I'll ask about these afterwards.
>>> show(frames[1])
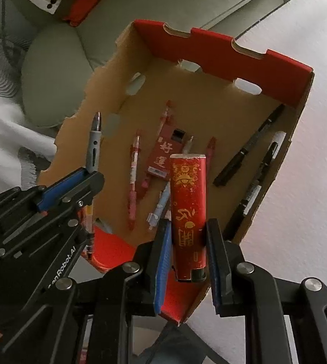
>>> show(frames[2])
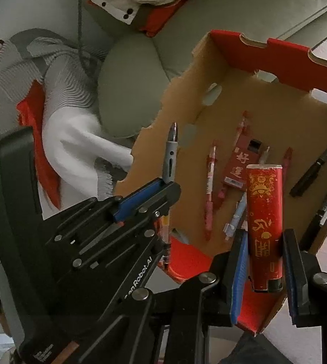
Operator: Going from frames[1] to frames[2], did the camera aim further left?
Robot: Yes
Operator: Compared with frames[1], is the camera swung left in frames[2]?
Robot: Yes
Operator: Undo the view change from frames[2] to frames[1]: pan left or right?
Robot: Left
